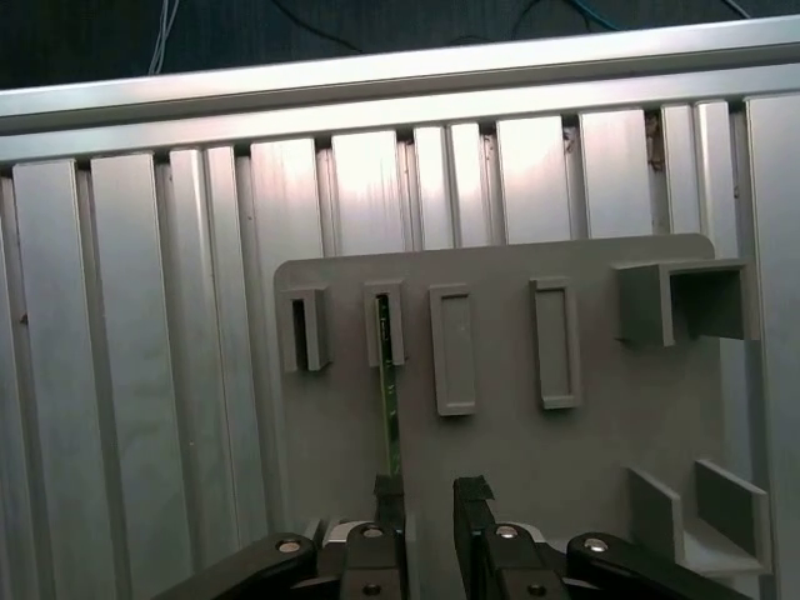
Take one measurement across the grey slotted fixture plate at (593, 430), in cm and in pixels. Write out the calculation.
Real size ~ 20.5 cm
Edge pixels: (288, 435), (722, 404)
Size in pixels = sqrt((722 - 288)**2 + (435 - 404)**2) = 435 px
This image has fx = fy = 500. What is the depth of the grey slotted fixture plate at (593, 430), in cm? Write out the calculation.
Depth = focal length * real size / size in pixels = 500 * 20.5 / 435 = 23.6 cm
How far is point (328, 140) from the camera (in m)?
0.242
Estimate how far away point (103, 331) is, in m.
0.245
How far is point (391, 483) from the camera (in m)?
0.148
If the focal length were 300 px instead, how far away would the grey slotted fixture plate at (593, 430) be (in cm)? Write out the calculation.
Depth = focal length * real size / size in pixels = 300 * 20.5 / 435 = 14.1 cm
